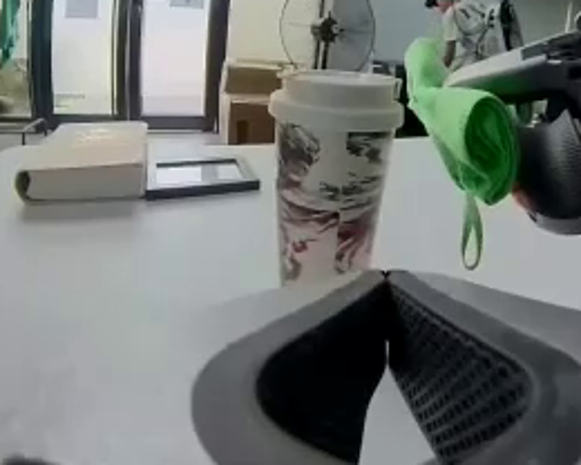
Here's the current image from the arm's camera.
In camera coordinates, the spot at pixel [177, 258] has a depth of 34.9 cm.
In camera coordinates, the cloth @ [465, 130] has a depth of 14.9 cm.
In camera coordinates, the cup @ [331, 173] has a depth of 19.4 cm.
In camera coordinates, the spot at pixel [566, 211] has a depth of 14.4 cm.
In camera coordinates, the spot at pixel [313, 150] has a depth of 19.0 cm.
In camera coordinates, the spot at pixel [378, 106] has a depth of 18.0 cm.
From where the picture was taken, the spot at pixel [186, 276] is about 32.7 cm away.
Looking at the spot at pixel [195, 14] and the spot at pixel [79, 229], what sits nearer the lens is the spot at pixel [79, 229].
